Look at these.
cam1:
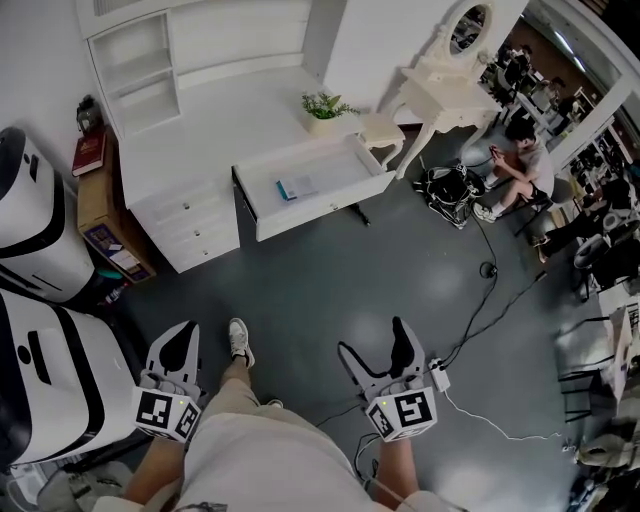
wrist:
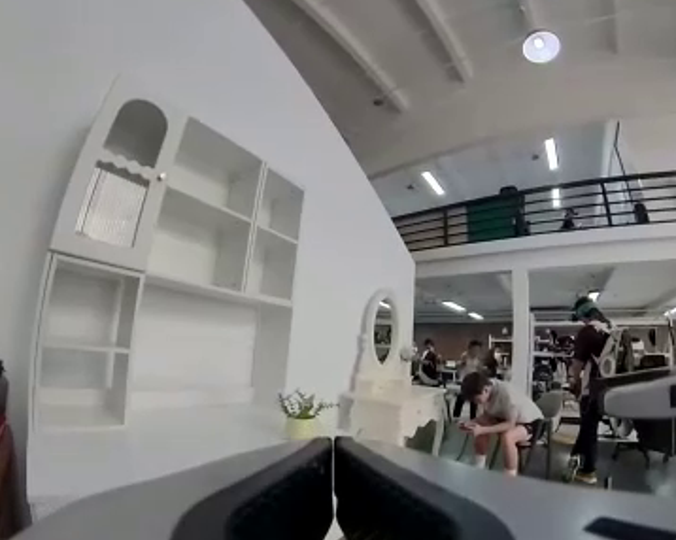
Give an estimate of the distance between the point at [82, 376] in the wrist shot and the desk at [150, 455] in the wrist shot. 50.7 cm
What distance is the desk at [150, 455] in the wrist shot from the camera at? 54.7 cm
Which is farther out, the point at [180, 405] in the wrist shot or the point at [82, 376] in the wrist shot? the point at [180, 405] in the wrist shot
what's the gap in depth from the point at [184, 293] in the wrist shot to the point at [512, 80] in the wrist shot 333.7 cm
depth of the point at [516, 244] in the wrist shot 392.5 cm
